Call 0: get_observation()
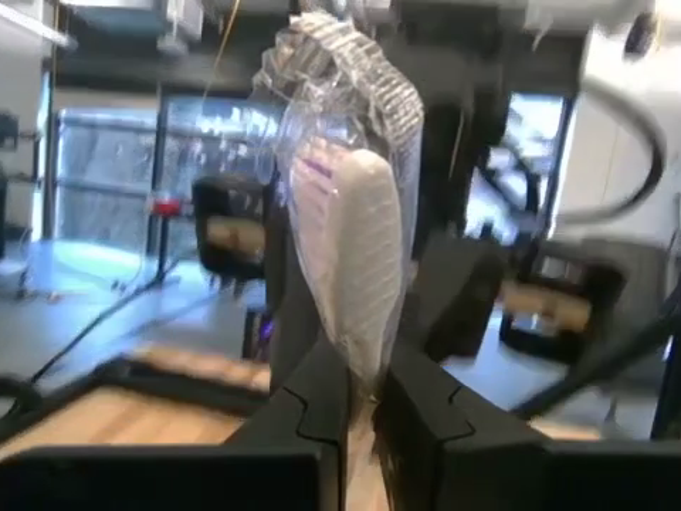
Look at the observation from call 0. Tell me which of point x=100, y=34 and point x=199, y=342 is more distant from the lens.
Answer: Point x=100, y=34
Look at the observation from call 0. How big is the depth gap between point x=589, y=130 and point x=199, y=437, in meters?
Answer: 3.12 metres
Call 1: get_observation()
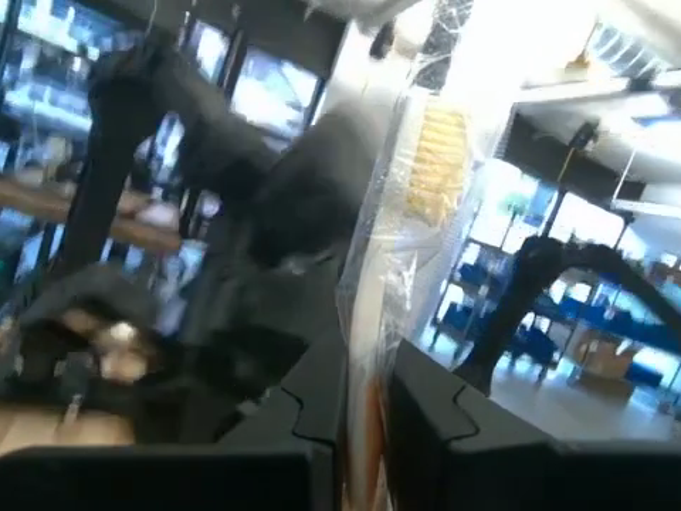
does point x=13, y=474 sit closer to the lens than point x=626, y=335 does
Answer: Yes
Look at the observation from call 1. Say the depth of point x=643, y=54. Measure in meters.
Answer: 3.08 metres
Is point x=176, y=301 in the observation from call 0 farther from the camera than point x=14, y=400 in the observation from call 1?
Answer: Yes
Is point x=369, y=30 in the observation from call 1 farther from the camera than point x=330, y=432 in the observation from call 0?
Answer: Yes
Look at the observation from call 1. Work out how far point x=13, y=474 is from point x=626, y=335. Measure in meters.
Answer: 5.52 metres
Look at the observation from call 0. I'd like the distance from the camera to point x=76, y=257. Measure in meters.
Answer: 4.85 metres
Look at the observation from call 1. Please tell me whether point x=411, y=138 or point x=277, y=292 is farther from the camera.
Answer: Point x=277, y=292
